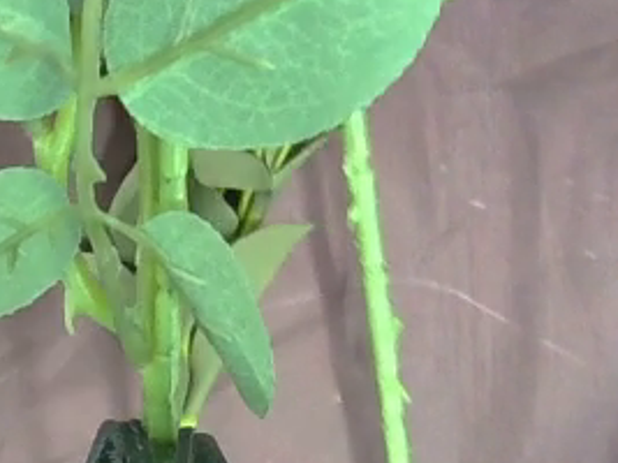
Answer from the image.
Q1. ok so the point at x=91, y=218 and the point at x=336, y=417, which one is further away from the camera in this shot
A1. The point at x=336, y=417.

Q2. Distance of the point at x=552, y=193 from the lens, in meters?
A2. About 0.210 m.

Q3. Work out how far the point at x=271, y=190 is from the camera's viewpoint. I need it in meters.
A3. About 0.180 m.

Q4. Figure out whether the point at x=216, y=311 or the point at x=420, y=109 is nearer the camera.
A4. The point at x=216, y=311.

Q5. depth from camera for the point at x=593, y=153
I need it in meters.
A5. About 0.210 m.

